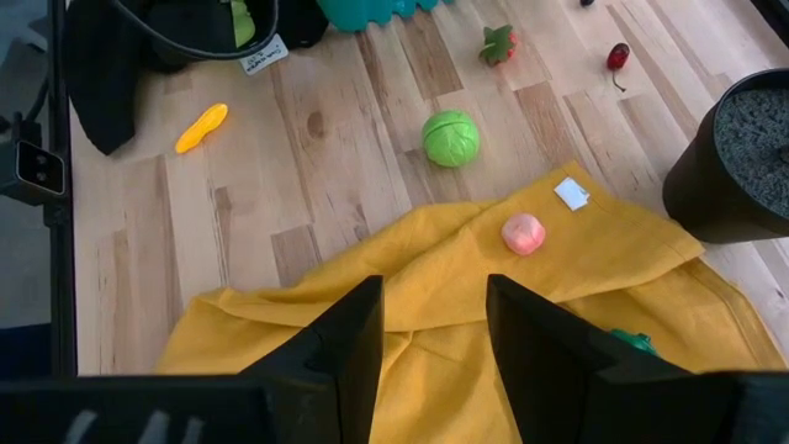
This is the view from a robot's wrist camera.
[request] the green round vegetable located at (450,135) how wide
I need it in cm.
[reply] 4.9 centimetres
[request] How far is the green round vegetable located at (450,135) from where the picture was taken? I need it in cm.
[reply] 34.4 centimetres
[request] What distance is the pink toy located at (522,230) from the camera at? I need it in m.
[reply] 0.315 metres
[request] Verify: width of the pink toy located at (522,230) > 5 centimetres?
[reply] no
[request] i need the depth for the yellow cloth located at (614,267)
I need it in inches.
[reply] 12.1 inches
